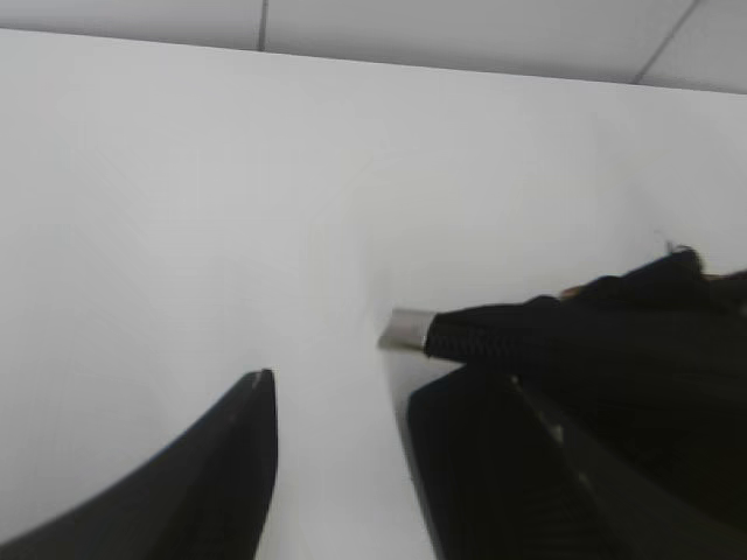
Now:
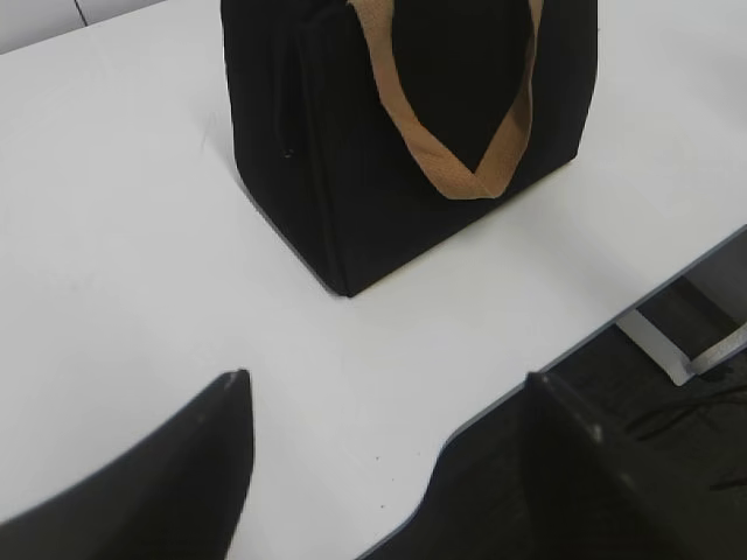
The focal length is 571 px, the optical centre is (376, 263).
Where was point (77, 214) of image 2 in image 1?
[61, 319]
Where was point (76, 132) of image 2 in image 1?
[107, 150]
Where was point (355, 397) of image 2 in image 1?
out of view
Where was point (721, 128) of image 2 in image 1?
out of view
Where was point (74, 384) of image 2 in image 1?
out of view
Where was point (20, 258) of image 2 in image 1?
out of view
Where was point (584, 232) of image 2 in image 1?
out of view
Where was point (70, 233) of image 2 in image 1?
[37, 358]
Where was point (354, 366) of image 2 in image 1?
out of view
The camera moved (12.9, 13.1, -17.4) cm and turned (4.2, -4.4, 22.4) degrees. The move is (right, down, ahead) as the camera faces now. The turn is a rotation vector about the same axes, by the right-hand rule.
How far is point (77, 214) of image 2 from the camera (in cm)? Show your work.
In image 1: (61, 319)
Lens distortion: small
Corrected for the turn = (61, 319) rotated by (-4.2, 4.4, -22.4) degrees = (162, 464)
Disparity in y = 464 − 214 = 250 px
Pixels from centre = 464 − 263 = 201 px
Depth = (focal length × move down − pixels from centre × move ahead) ÷ disparity = (571 × 13.1 − 201 × (-17.4)) ÷ 250 = (7480.1 − (-3497.4)) ÷ 250 = 10977.5 ÷ 250 = 43.9 cm
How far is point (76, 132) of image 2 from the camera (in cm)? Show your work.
In image 1: (107, 150)
Lens distortion: small
Corrected for the turn = (107, 150) rotated by (-4.2, 4.4, -22.4) degrees = (145, 293)
Disparity in y = 293 − 132 = 161 px
Pixels from centre = 293 − 263 = 30 px
Depth = (focal length × move down − pixels from centre × move ahead) ÷ disparity = (571 × 13.1 − 30 × (-17.4)) ÷ 161 = (7480.1 − (-522)) ÷ 161 = 8002.1 ÷ 161 = 49.7 cm
